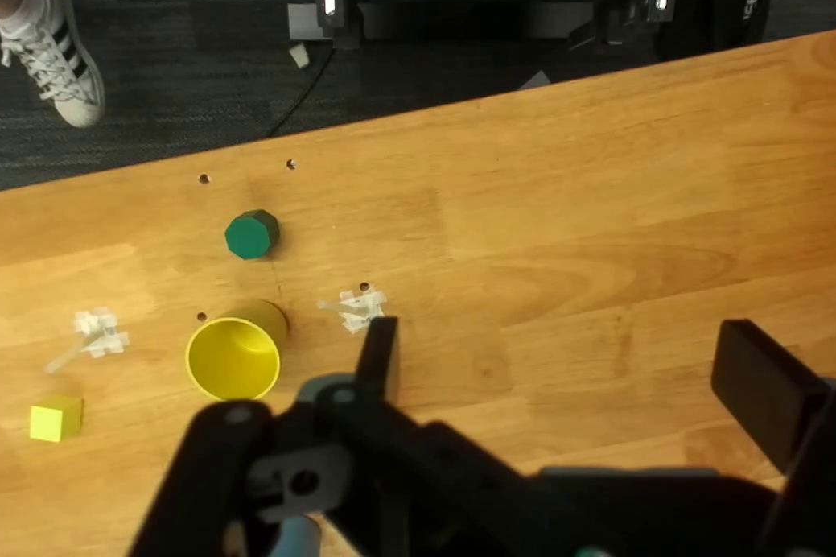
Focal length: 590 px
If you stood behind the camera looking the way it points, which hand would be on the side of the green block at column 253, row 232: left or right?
Left.
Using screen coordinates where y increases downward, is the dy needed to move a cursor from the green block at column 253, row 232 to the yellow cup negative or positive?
Positive.
